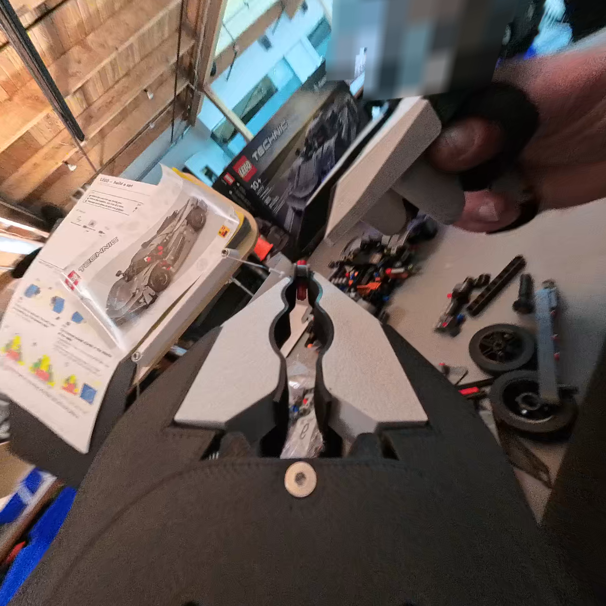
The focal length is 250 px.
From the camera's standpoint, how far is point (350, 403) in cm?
6.7

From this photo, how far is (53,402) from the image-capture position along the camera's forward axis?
40.0 cm

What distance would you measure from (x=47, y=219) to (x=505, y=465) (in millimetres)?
6988

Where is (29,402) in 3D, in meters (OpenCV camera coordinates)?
(-0.450, 0.164, 0.417)

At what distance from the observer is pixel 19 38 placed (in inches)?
87.60

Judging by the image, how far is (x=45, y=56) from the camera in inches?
120.69

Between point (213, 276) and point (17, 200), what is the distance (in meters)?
6.109

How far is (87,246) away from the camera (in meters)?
0.449

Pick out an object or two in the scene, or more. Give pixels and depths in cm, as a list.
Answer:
- grey table (557,236): 23.0 cm

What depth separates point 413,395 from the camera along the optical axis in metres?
0.069

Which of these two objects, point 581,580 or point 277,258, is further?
point 277,258

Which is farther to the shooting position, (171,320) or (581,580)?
(171,320)

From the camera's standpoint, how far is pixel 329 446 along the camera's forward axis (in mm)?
251

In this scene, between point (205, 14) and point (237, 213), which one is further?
point (205, 14)

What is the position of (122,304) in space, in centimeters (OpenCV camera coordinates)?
(-26.4, 0.3, 37.3)

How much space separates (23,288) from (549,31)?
3.089 ft

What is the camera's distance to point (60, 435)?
15.57 inches

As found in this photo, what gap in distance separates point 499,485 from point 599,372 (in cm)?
16.1
